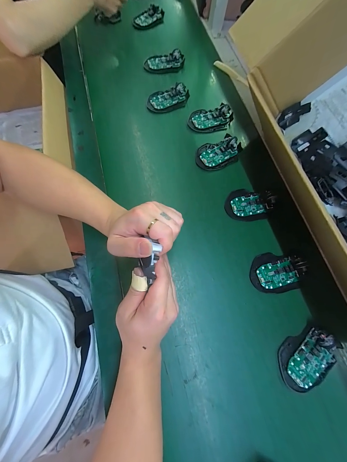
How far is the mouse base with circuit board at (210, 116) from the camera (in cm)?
47.9
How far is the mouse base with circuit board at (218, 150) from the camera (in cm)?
44.1
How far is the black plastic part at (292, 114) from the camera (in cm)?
44.1
